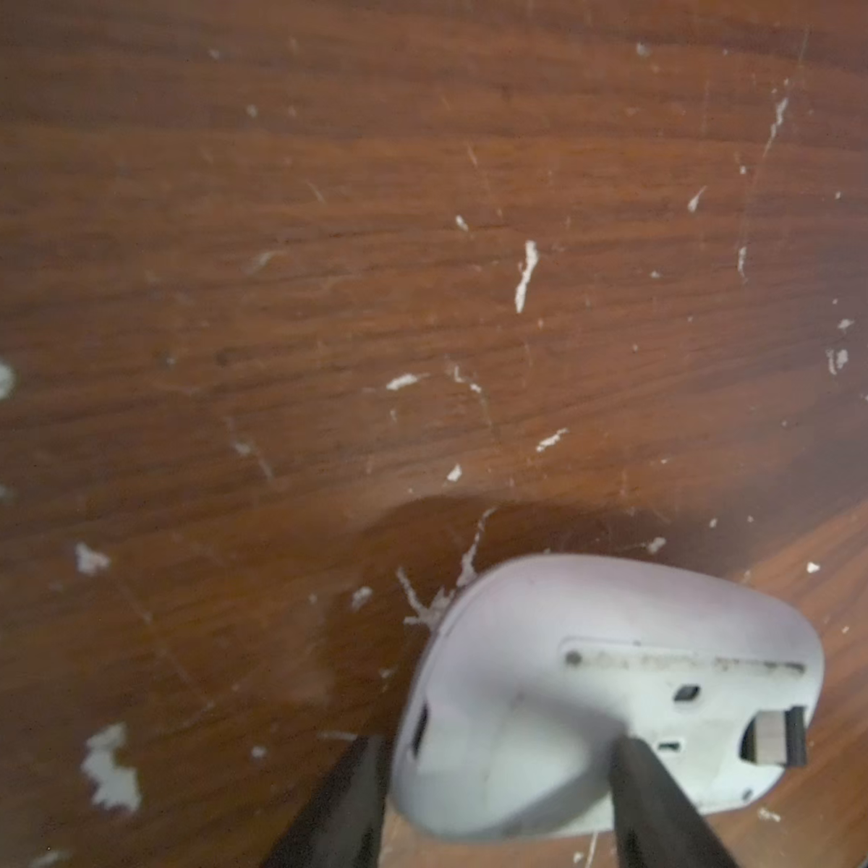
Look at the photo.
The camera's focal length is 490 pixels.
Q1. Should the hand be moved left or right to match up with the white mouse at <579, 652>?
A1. right

